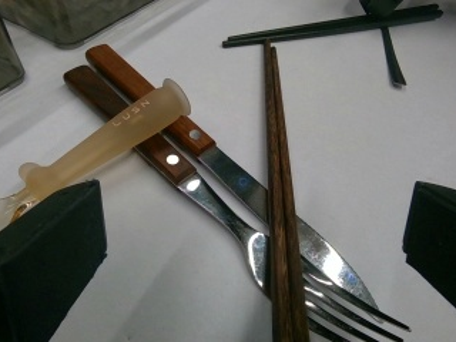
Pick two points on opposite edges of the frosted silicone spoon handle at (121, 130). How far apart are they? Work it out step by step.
Actual size ≈ 7.8 cm
Opposite edges: (26, 186), (183, 94)
Size in the image = √((183 - 26)² + (186 - 94)²) = 182 px
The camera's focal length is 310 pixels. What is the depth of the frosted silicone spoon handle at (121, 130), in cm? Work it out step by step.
Depth = focal length · actual size / size in the image = 310 · 7.8 / 182 = 13.3 cm
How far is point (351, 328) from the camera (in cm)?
11.9
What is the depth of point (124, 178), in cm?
14.7
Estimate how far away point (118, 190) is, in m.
0.144
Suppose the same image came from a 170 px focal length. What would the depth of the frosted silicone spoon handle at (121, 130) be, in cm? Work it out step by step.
Depth = focal length · actual size / size in the image = 170 · 7.8 / 182 = 7.3 cm
